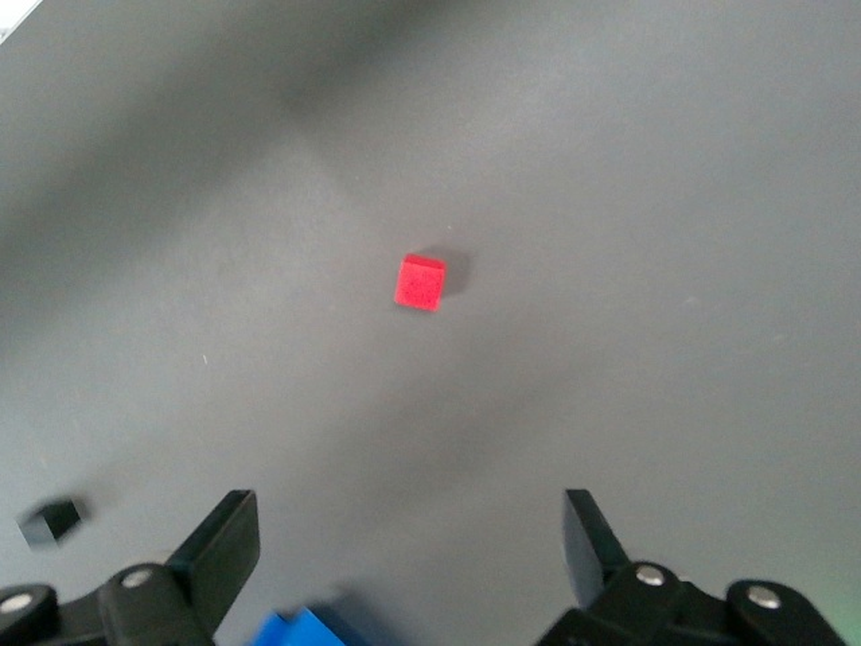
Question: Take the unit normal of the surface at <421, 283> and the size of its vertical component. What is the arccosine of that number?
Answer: 4°.

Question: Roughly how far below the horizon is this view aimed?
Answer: 72°.

